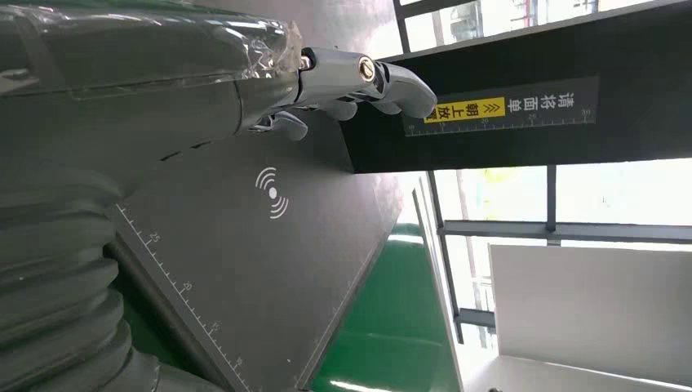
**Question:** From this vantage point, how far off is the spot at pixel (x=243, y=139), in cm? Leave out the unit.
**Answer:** 34

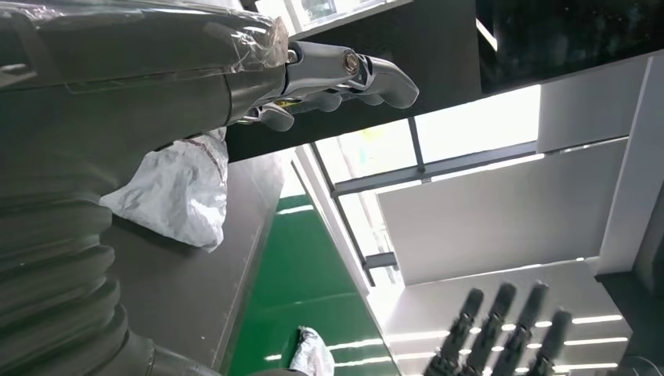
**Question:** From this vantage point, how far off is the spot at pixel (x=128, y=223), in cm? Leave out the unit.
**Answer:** 36

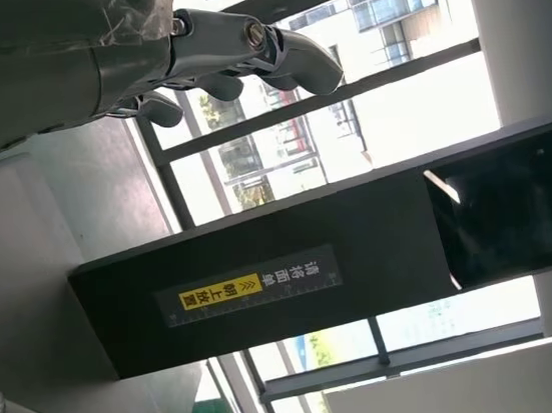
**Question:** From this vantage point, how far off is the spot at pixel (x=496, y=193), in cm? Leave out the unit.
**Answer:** 44

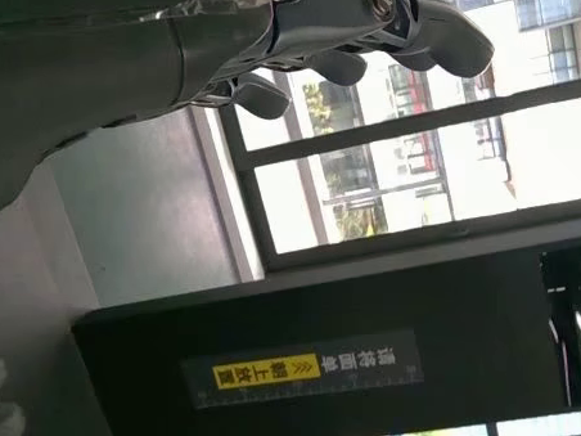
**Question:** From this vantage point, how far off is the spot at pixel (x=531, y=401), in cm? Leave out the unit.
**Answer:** 43

